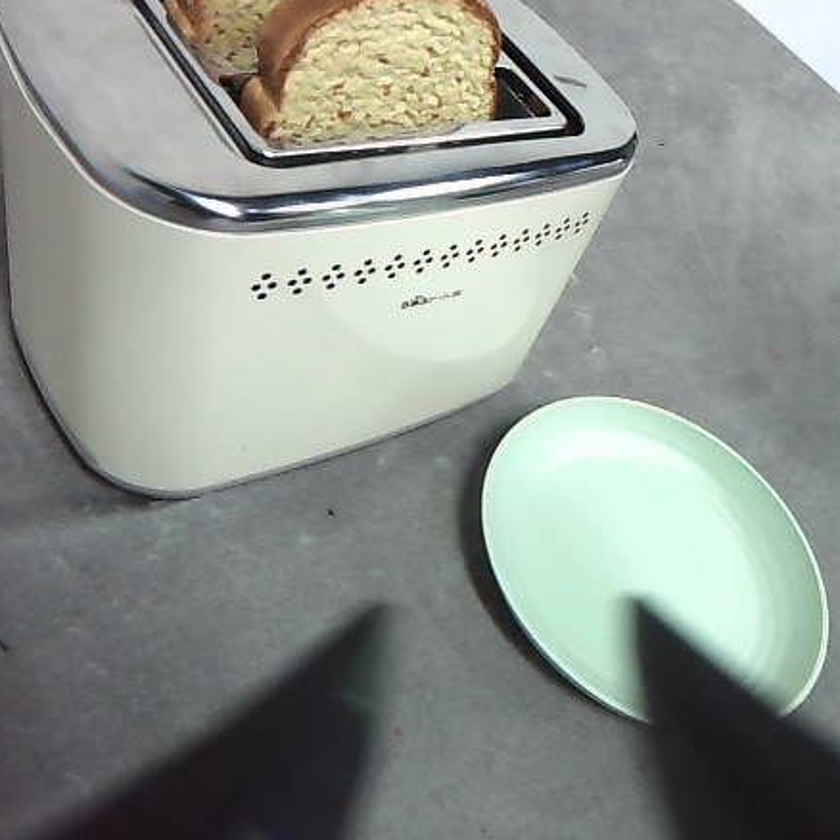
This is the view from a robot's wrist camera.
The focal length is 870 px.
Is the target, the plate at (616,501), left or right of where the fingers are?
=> right
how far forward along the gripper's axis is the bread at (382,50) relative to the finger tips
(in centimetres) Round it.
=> approximately 24 centimetres
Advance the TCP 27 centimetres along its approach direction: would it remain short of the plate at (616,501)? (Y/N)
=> Y
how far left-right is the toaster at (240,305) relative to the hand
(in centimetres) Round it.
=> left by 10 centimetres
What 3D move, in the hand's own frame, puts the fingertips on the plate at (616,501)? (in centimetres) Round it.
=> right by 6 centimetres, down by 15 centimetres and forward by 34 centimetres
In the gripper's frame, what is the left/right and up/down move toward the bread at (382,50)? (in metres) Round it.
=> left by 0.05 metres and up by 0.08 metres
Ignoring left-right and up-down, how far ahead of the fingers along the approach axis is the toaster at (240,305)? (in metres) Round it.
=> approximately 0.19 metres
